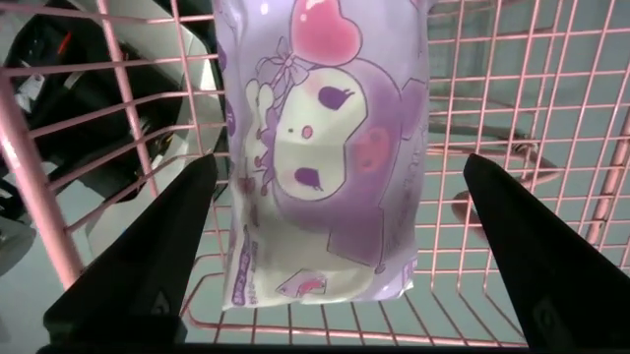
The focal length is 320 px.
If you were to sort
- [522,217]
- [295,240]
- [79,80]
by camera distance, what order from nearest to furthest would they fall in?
[522,217] → [295,240] → [79,80]

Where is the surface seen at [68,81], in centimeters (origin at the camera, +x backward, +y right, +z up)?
(-62.5, -48.1, 19.5)

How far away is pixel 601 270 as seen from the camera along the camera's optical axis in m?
0.075

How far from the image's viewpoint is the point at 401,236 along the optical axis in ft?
0.441

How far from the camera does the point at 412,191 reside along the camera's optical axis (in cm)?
13.4

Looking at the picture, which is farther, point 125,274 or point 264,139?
point 264,139

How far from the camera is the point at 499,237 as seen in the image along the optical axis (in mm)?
107

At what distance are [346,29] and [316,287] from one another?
0.328 ft

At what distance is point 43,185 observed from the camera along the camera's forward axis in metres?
0.118

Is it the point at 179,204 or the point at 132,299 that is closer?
the point at 132,299

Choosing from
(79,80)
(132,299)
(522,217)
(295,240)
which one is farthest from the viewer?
(79,80)

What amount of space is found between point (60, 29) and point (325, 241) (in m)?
0.743

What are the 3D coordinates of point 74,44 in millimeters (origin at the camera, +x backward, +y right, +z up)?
(-615, -462, 262)

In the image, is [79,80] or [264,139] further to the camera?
[79,80]

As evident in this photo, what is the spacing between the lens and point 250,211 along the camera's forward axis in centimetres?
12.6

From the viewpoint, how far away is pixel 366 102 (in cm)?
10.2

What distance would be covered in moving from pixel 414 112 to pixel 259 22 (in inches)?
2.43

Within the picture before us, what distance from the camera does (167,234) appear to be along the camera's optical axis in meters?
0.089

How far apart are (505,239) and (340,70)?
0.076 metres

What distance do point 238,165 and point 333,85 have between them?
0.053 meters

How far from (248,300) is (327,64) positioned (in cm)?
10.4

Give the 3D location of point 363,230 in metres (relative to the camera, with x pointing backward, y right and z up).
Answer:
(-0.122, 0.019, -0.019)

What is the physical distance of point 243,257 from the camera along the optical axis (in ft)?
0.453
